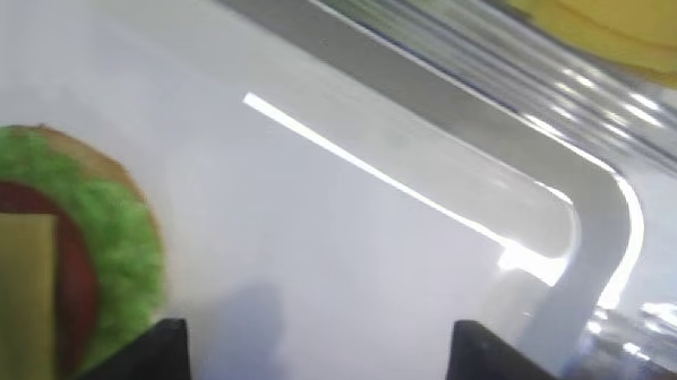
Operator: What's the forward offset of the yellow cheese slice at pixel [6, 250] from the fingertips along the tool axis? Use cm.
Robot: 5.4cm
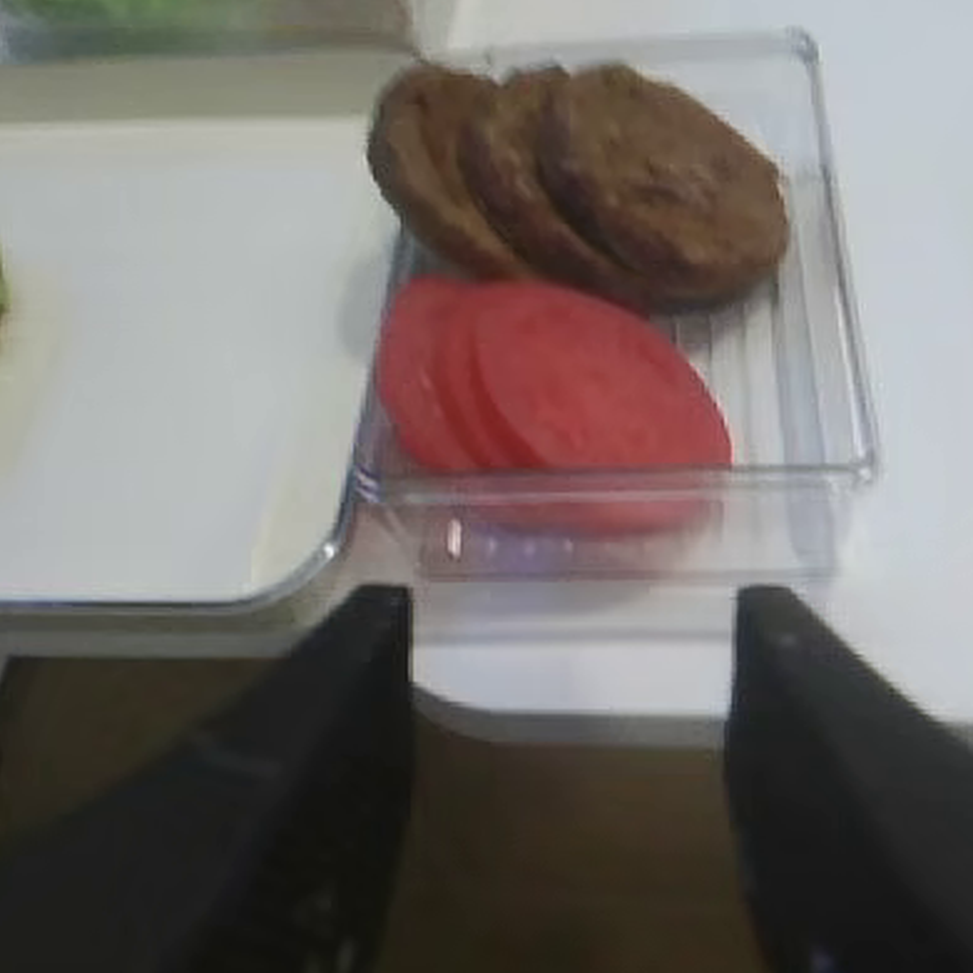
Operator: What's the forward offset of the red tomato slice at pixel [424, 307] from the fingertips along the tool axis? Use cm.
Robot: 22.6cm
